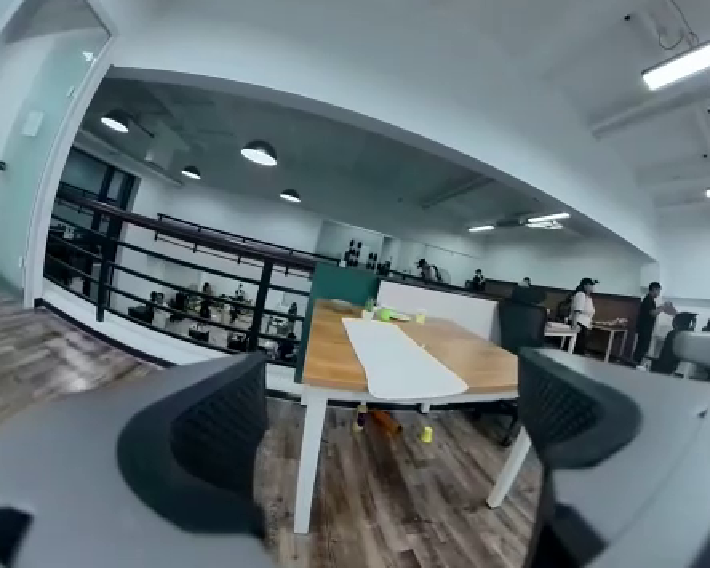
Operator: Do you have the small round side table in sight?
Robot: no
Operator: Give a pixel on any table, and its distance along the optical axis in feet.
Robot: (451, 351), 3.4 feet
Operator: what depth is the spot at pixel (307, 23) at
I need it in feet.
Robot: 4.3 feet
